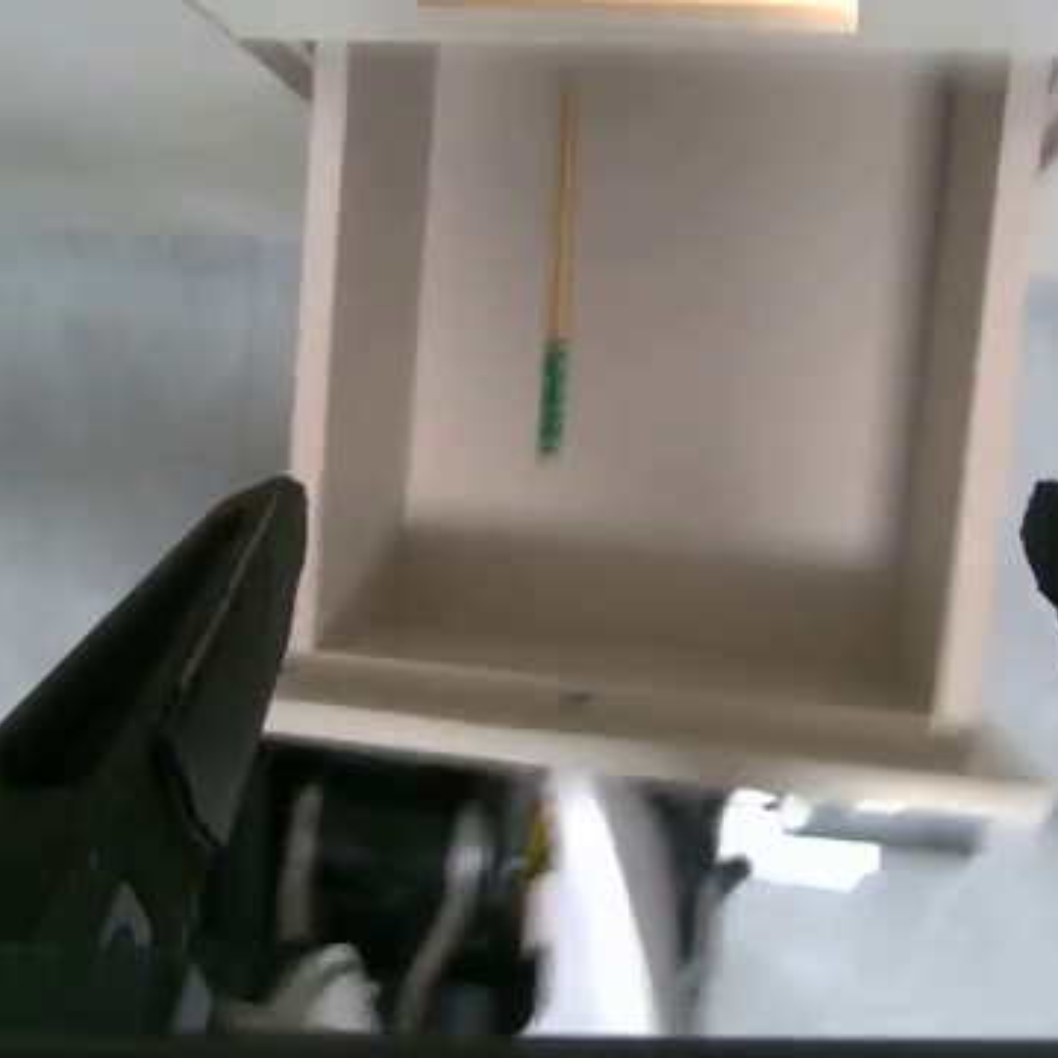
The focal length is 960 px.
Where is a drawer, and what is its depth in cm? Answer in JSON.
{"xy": [674, 601], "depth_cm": 60.5}
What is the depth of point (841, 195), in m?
0.558
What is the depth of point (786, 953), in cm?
94.7
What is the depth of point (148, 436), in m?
1.008
